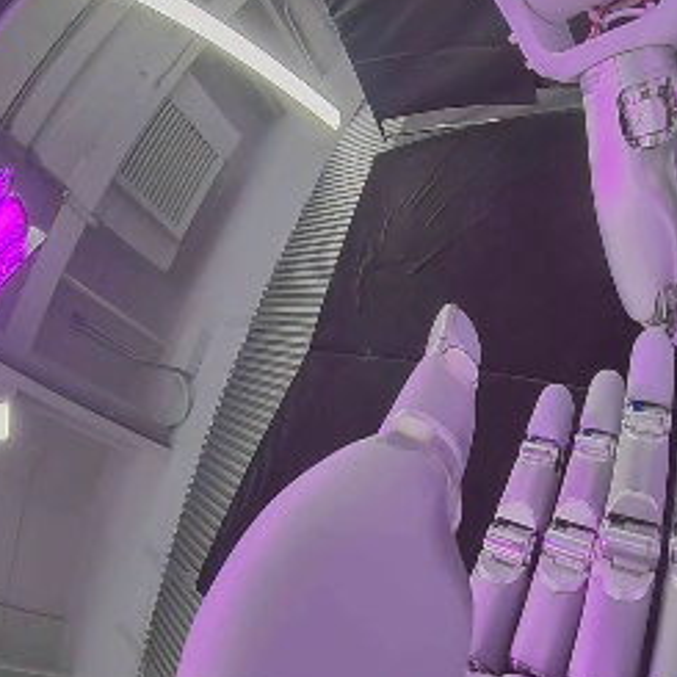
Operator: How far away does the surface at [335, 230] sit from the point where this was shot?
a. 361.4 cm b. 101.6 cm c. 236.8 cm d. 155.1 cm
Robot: d.
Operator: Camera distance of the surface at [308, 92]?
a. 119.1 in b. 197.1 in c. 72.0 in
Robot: c.
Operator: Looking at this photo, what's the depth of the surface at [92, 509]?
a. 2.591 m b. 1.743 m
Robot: b.
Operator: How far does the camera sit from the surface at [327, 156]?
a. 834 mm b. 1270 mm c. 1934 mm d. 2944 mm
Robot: c.
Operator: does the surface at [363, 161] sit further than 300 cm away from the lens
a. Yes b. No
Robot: b.
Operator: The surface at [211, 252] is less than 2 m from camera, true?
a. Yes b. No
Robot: b.
